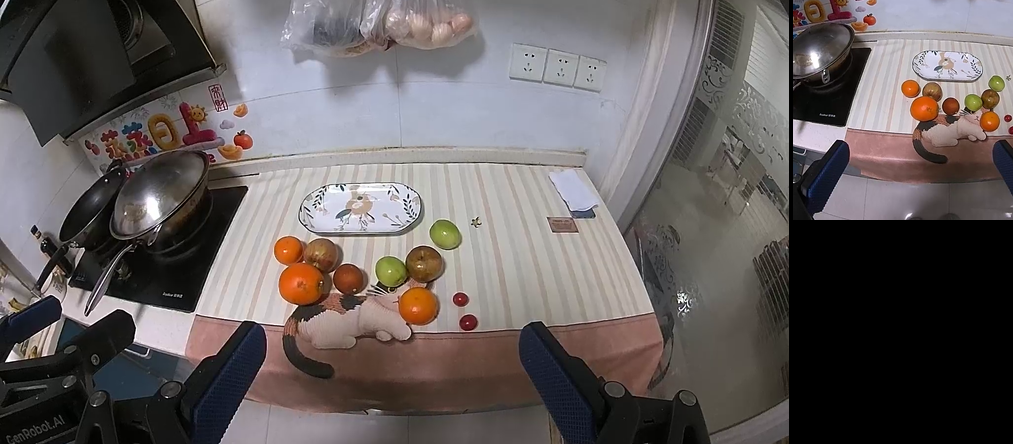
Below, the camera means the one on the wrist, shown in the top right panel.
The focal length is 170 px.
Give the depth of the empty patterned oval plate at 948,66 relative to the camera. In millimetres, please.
Somewhere near 661 millimetres.
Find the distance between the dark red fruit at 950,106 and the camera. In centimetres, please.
About 52.9 centimetres.
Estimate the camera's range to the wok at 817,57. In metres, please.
Estimated at 0.516 metres.
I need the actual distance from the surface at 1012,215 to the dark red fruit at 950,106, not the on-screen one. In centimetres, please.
112.3 centimetres or so.
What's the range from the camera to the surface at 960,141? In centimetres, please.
Estimated at 50.6 centimetres.
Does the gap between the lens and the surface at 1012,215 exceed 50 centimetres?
Yes
